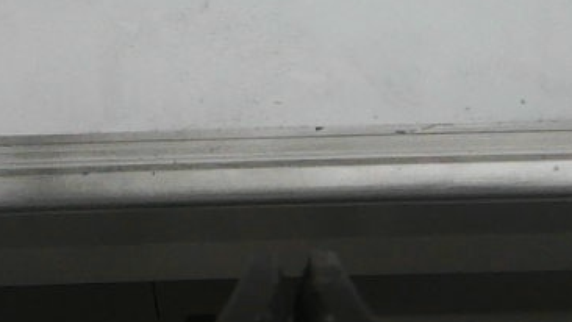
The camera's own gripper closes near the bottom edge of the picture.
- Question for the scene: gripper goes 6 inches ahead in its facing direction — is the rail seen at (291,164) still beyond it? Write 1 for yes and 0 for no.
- 0
